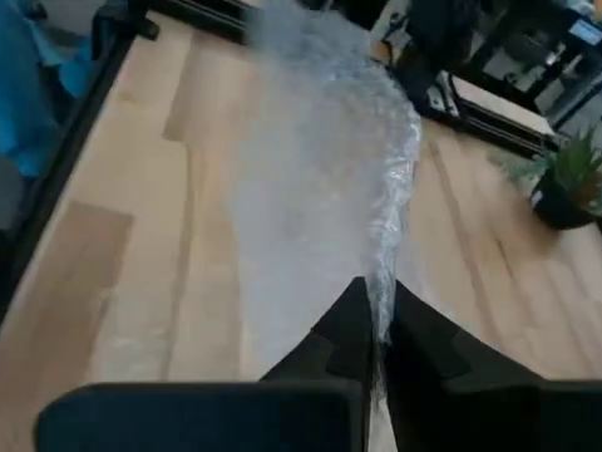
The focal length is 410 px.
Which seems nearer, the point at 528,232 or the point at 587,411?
the point at 587,411

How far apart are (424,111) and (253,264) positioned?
0.394 meters

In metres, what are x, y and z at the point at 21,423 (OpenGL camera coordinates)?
(-0.143, -0.102, -0.221)

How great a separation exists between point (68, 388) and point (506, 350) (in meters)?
0.361

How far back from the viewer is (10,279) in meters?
0.262

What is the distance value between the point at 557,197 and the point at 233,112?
0.452m

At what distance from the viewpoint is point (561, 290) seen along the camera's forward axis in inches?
18.76

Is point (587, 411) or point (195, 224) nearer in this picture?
point (587, 411)

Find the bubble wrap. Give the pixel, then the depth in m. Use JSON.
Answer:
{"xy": [380, 295], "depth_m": 0.089}

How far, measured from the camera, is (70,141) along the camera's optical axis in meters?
0.339

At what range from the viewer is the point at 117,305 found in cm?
27.5

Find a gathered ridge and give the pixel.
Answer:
[396, 176]

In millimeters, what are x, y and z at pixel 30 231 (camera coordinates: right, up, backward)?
(-177, -4, -284)

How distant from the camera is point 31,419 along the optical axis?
223mm

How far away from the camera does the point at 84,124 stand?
35.4cm

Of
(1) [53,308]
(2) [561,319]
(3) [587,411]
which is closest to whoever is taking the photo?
(3) [587,411]

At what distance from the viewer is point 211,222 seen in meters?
0.343

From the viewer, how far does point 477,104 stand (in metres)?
0.638

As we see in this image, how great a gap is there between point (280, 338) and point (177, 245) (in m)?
0.105
